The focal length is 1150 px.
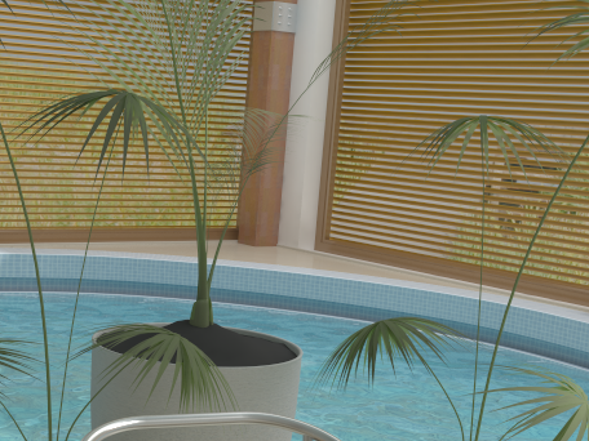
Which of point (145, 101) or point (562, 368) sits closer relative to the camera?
point (145, 101)

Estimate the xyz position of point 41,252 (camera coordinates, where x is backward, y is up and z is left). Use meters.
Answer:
(-9.63, -0.26, 2.15)

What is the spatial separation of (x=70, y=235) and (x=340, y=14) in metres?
3.48

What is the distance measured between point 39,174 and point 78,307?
8.51 metres

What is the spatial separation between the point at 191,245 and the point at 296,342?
3480 millimetres

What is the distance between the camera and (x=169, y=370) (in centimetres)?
324

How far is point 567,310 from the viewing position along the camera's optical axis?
8726mm

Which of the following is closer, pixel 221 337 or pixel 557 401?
pixel 557 401

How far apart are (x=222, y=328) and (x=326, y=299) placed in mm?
6055

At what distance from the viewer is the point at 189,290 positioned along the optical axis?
987cm

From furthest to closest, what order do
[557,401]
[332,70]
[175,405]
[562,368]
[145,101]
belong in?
1. [332,70]
2. [562,368]
3. [175,405]
4. [557,401]
5. [145,101]

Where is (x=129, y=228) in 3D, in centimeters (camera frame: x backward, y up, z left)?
(-1153, -8, 167)

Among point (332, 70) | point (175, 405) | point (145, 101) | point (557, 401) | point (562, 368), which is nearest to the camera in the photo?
point (145, 101)

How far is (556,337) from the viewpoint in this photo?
8452 millimetres

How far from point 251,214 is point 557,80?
135 inches

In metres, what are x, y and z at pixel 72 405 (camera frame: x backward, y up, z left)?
(-6.06, -1.00, 1.19)

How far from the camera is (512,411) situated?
6825 mm

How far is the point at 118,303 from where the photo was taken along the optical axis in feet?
30.7

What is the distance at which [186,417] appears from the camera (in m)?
2.37

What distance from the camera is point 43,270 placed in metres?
9.53

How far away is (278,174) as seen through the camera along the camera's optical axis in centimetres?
1201

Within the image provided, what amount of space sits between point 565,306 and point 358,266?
222cm

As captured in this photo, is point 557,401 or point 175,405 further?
point 175,405
